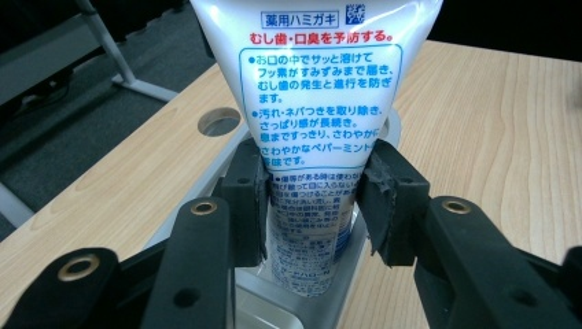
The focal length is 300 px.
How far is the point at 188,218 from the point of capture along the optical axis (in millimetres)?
70

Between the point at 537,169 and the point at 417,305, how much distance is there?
167mm

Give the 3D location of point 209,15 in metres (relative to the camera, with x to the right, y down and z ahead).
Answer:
(-0.021, -0.039, 0.077)

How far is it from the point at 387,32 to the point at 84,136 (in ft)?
5.00

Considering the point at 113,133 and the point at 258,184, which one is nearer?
the point at 258,184

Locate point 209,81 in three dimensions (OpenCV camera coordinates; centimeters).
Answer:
(-10.7, -11.1, 39.7)

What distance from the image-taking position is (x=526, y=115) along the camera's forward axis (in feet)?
0.97

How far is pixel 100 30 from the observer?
1277mm

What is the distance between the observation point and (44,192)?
1102 mm

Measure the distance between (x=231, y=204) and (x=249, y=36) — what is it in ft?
0.15

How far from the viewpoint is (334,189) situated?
93mm

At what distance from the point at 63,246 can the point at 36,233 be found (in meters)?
0.04

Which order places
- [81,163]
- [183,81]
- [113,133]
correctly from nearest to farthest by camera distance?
[81,163]
[113,133]
[183,81]

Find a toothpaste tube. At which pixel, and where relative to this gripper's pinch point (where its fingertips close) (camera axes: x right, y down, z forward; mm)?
(319, 103), offset (-2, -24, -29)

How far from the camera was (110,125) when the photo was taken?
1.32 m

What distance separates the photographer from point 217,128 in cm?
34.3

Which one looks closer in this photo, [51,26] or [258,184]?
[258,184]

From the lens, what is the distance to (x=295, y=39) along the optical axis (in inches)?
3.05
